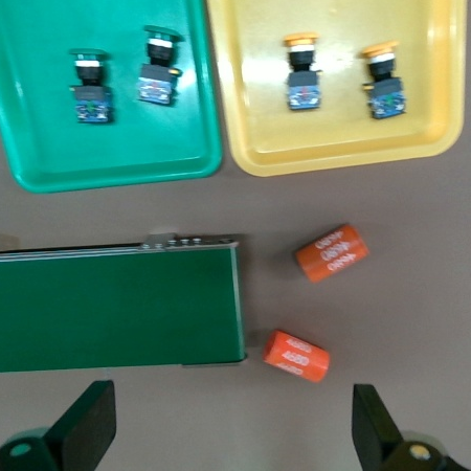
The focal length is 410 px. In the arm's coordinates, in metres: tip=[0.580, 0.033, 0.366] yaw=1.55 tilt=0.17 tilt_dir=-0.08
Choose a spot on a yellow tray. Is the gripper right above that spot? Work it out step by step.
Yellow tray: pixel (276, 140)
Going straight down, the gripper lands at: (255, 212)
Offset right in the picture ≈ 0.027 m
Offset up in the picture ≈ 0.089 m
Picture right, in the arm's axes = (cos(yaw), sin(yaw)) = (cos(1.55), sin(1.55)) = (0.021, 1.000)
Picture up, in the arm's axes = (-sin(yaw), cos(yaw)) = (-1.000, 0.021)
Move = offset right × picture right + offset up × picture up = 0.027 × (0.021, 1.000) + 0.089 × (-1.000, 0.021) = (-0.088, 0.029) m
Goal = tip + move = (0.580, 0.033) + (-0.088, 0.029) = (0.492, 0.062) m
Length of the move = √((-0.088)² + 0.029²) = 0.093 m
Lined up (within 0.02 m)? 0.093 ≥ 0.02, so no
